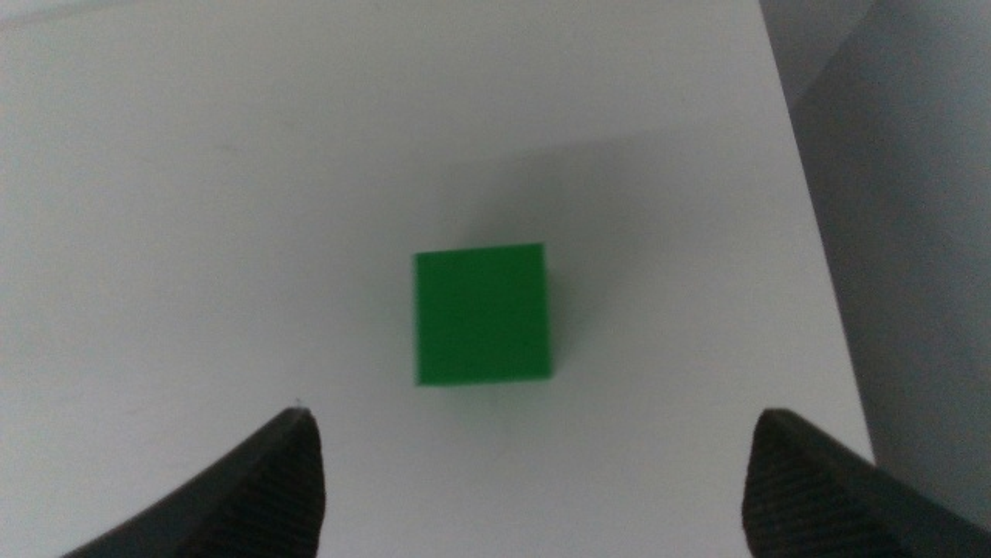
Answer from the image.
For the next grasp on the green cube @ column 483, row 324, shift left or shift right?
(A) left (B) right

(A)

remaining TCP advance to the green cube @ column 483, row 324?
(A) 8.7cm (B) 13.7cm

(B)

